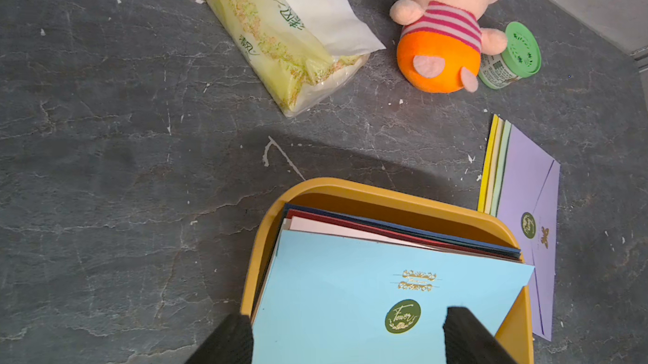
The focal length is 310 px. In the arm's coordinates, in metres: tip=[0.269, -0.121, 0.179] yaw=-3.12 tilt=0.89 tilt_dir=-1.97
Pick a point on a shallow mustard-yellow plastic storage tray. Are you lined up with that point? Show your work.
Shallow mustard-yellow plastic storage tray: pixel (367, 194)
Going straight down, the gripper lands at: (264, 297)
Error right in the picture ≈ 0.065 m
Error up in the picture ≈ 0.064 m
Picture right, in the arm's axes = (cos(yaw), sin(yaw)) = (cos(-3.12), sin(-3.12)) = (-1.000, -0.022)
Picture up, in the arm's axes = (-sin(yaw), cos(yaw)) = (0.022, -1.000)
Move = error right × picture right + error up × picture up = 0.065 × (-1.000, -0.022) + 0.064 × (0.022, -1.000) = (-0.064, -0.065) m
Goal = tip + move = (0.269, -0.121) + (-0.064, -0.065) = (0.205, -0.186) m
Distance to move = √((-0.064)² + (-0.065)²) = 0.091 m
Lined up (within 0.02 m)? 0.091 ≥ 0.02, so no
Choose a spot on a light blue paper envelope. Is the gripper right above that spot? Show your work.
Light blue paper envelope: pixel (338, 299)
Going straight down, the gripper lands at: (264, 297)
Error right in the picture ≈ 0.050 m
Error up in the picture ≈ -0.002 m
Picture right, in the arm's axes = (cos(yaw), sin(yaw)) = (cos(-3.12), sin(-3.12)) = (-1.000, -0.022)
Picture up, in the arm's axes = (-sin(yaw), cos(yaw)) = (0.022, -1.000)
Move = error right × picture right + error up × picture up = 0.050 × (-1.000, -0.022) + (-0.002) × (0.022, -1.000) = (-0.050, 0.001) m
Goal = tip + move = (0.269, -0.121) + (-0.050, 0.001) = (0.219, -0.120) m
Distance to move = √((-0.050)² + 0.001²) = 0.050 m
Lined up (within 0.02 m)? 0.050 ≥ 0.02, so no
